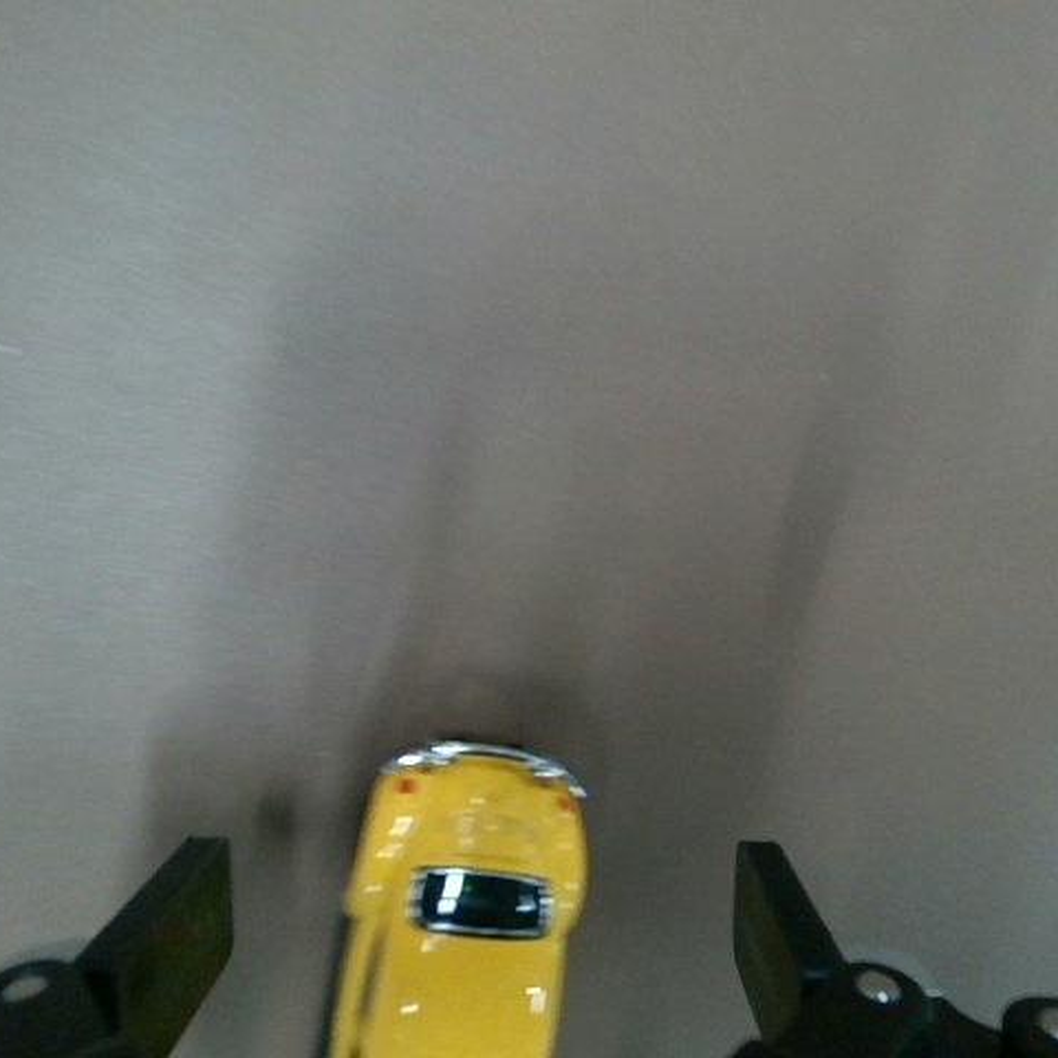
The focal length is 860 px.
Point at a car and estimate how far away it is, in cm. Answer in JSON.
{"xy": [461, 902], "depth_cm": 15.7}
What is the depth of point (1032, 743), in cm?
21.0
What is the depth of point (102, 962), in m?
0.113
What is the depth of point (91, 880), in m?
0.172
